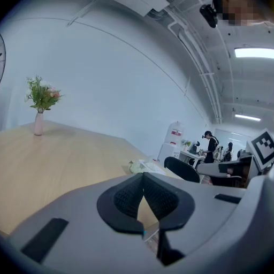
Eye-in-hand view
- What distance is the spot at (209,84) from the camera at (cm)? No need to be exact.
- 143 cm
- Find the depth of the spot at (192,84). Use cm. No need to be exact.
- 168 cm
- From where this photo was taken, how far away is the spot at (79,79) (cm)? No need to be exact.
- 67 cm
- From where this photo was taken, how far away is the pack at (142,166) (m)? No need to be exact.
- 0.31 m
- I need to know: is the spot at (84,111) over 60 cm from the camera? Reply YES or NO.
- YES
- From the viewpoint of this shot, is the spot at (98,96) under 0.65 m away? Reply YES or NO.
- NO
